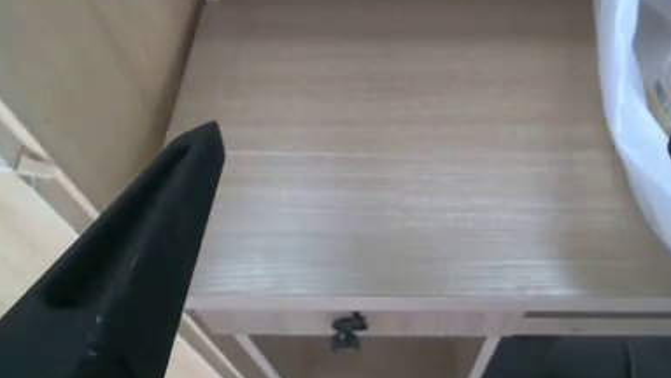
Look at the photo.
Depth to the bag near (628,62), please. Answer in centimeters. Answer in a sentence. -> In camera coordinates, the bag near (628,62) has a depth of 38.4 cm.
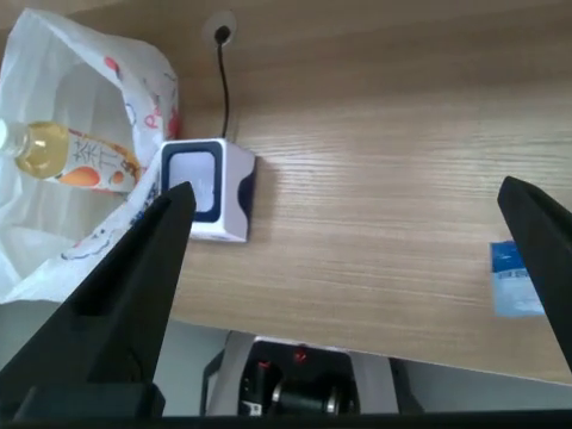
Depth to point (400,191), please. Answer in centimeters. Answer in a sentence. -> In camera coordinates, point (400,191) has a depth of 40.8 cm.
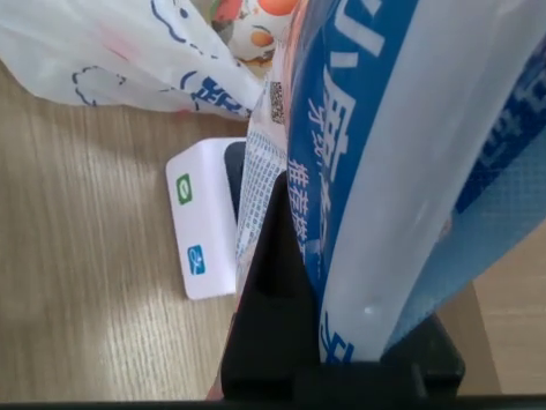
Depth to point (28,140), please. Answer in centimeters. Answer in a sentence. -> In camera coordinates, point (28,140) has a depth of 22.1 cm.
